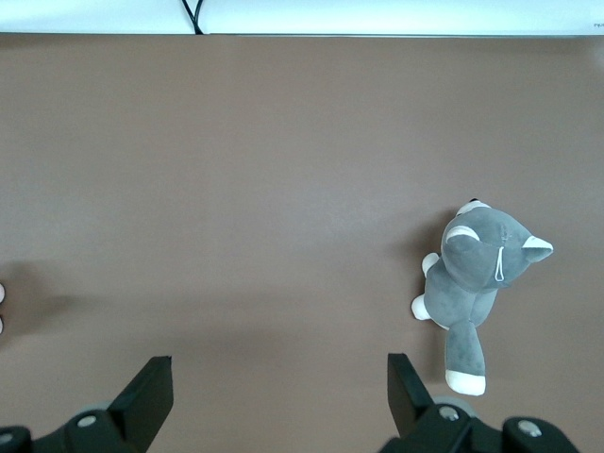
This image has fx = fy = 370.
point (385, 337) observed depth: 609 millimetres.
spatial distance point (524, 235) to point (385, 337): 267 millimetres.
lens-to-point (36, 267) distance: 595 millimetres.
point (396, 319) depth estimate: 611 millimetres.
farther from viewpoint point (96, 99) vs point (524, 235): Point (96, 99).
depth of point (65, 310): 594 millimetres.
